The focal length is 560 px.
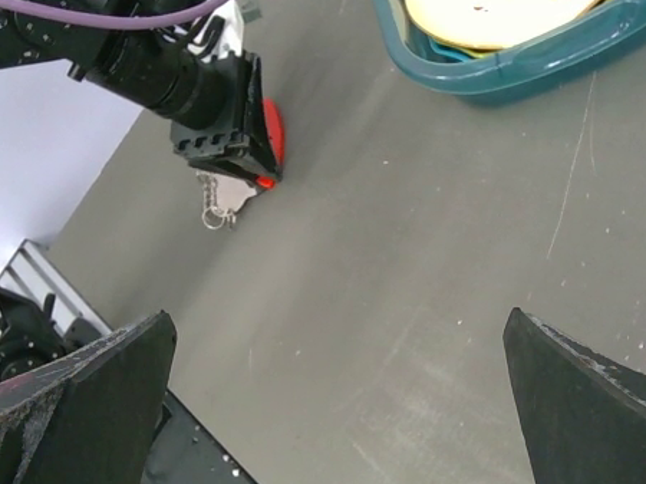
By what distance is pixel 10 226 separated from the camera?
2.525 feet

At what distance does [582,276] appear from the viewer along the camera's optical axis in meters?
0.378

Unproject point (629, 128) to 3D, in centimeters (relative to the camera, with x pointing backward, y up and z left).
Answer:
(-40.2, 8.4, -22.6)

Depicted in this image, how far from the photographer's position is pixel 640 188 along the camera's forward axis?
380 mm

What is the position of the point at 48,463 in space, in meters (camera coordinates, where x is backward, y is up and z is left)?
(-0.090, -0.035, 0.043)

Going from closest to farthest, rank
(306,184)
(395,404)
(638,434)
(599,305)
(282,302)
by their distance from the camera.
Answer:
(638,434)
(599,305)
(395,404)
(282,302)
(306,184)

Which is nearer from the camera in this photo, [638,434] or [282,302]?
[638,434]

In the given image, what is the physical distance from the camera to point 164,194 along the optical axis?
0.666 meters

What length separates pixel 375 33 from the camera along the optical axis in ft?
1.925

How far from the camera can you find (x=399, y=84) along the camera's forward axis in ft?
1.772

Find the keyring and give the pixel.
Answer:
[274,125]

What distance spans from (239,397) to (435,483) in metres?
0.192

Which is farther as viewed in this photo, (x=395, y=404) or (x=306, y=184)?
(x=306, y=184)

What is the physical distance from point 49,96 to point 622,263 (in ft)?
2.256

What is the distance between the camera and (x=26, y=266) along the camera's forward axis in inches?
29.98

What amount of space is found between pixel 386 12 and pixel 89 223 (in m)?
0.465

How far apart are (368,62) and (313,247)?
20.5 cm

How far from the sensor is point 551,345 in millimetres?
116
